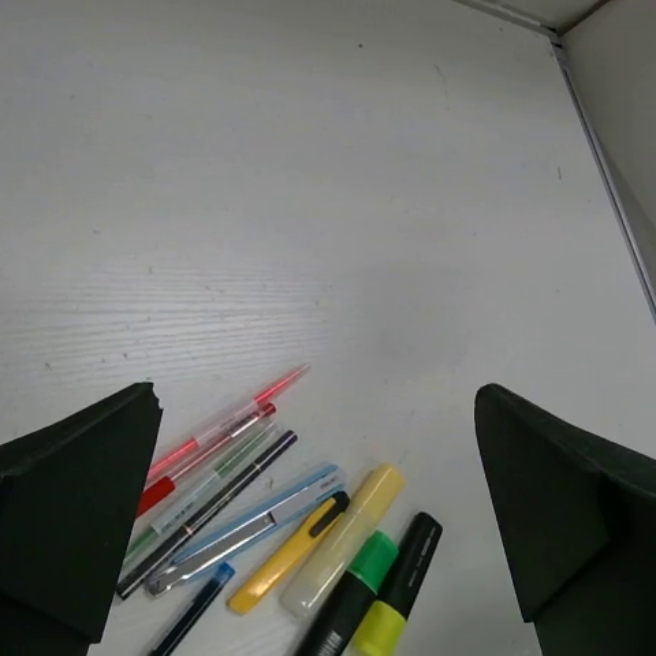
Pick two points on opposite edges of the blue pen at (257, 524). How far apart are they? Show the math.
Actual size ~ 14.5 cm
Endpoints: (148, 589), (343, 473)
Size in pixels = sqrt((343 - 148)**2 + (589 - 473)**2) = 227 px
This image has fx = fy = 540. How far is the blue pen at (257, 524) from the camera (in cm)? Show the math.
Distance from the camera = focal length * actual size / size in pixels = 540 * 14.5 / 227 = 34.5 cm
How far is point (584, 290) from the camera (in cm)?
61.7
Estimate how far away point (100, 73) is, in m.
0.386
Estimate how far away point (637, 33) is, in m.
0.775
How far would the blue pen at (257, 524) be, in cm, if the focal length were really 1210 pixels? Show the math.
Distance from the camera = focal length * actual size / size in pixels = 1210 * 14.5 / 227 = 77.3 cm
